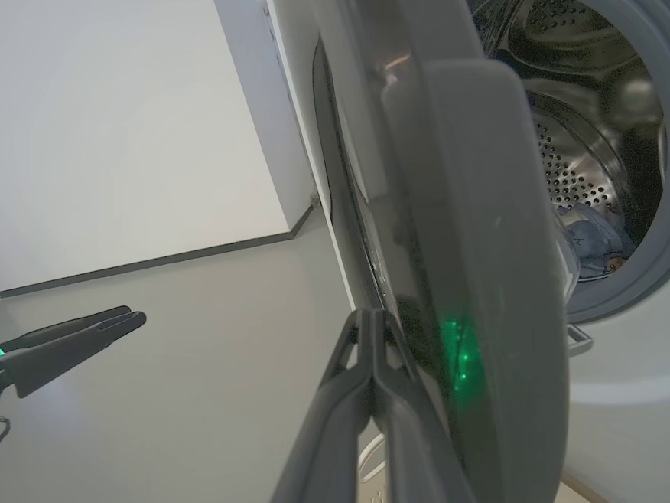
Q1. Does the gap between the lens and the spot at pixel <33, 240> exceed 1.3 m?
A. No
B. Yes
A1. B. Yes

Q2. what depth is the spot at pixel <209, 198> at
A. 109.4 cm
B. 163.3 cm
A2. B. 163.3 cm

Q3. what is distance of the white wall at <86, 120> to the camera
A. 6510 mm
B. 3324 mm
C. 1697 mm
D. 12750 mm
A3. C. 1697 mm

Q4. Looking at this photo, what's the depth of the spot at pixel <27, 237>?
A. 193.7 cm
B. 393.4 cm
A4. A. 193.7 cm

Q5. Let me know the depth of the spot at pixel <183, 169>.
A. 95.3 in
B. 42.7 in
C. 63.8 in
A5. C. 63.8 in

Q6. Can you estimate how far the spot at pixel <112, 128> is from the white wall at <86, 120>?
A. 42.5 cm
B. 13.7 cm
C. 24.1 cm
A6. B. 13.7 cm

